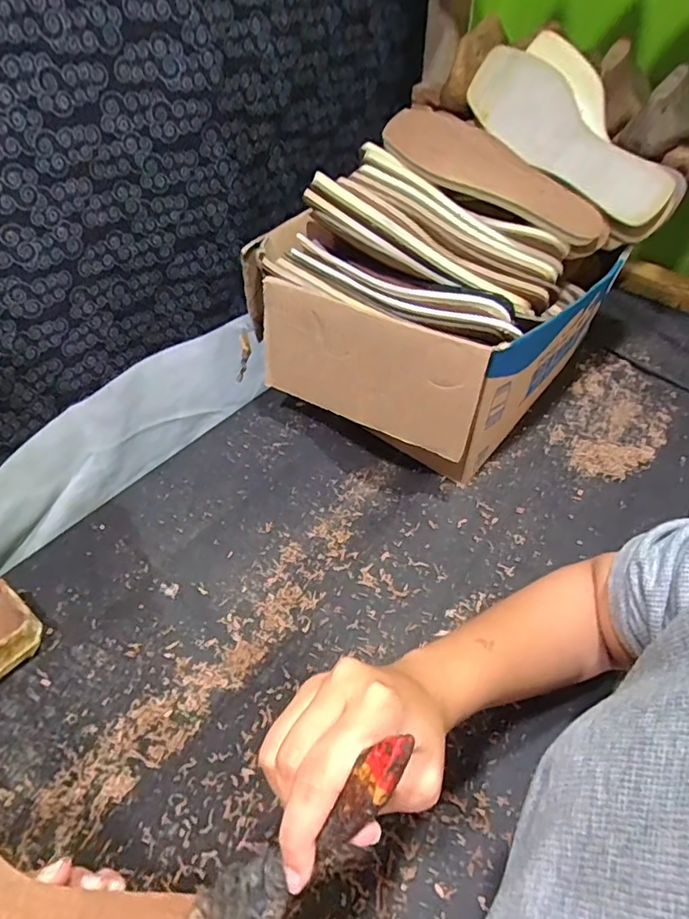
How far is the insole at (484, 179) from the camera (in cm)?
55.7
